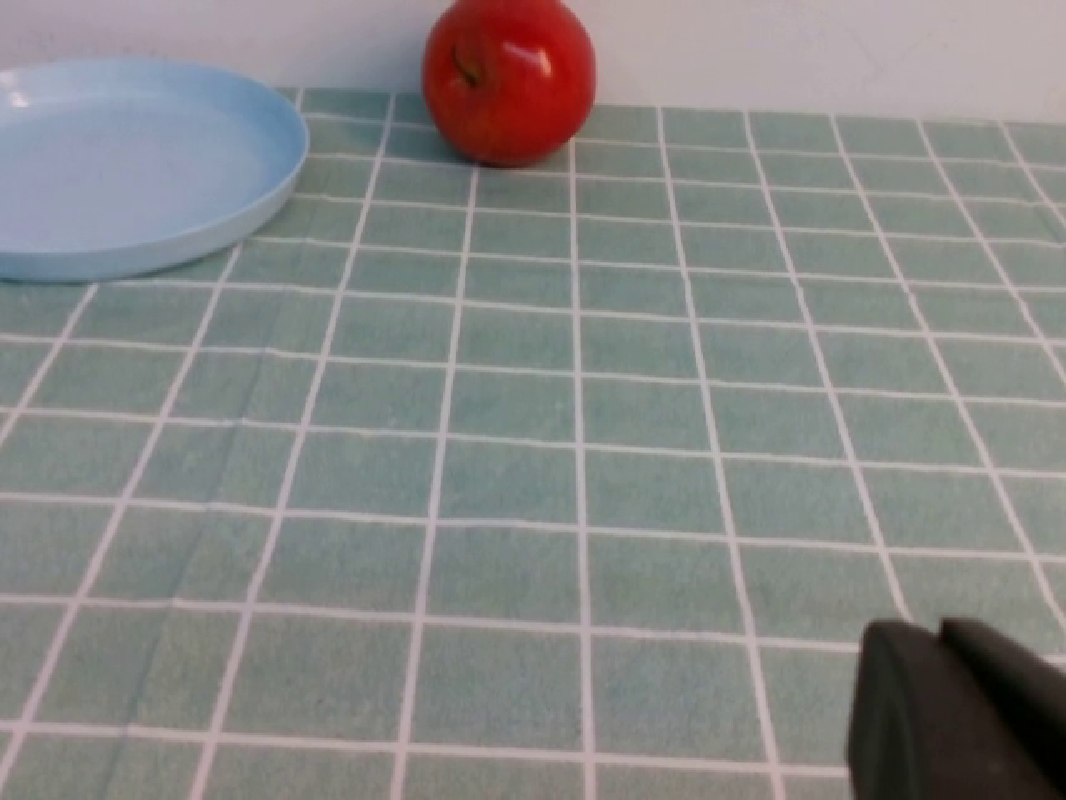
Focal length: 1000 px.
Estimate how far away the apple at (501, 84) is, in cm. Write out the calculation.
Actual size ≈ 7.6 cm
Edge pixels: (423, 84), (595, 84)
Size in the image = 595 − 423 = 172 px
Distance = focal length × actual size / size in the image = 1000 × 7.6 / 172 = 44.2 cm
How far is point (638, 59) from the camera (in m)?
0.51
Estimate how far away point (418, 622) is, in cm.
28.1
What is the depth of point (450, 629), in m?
0.28
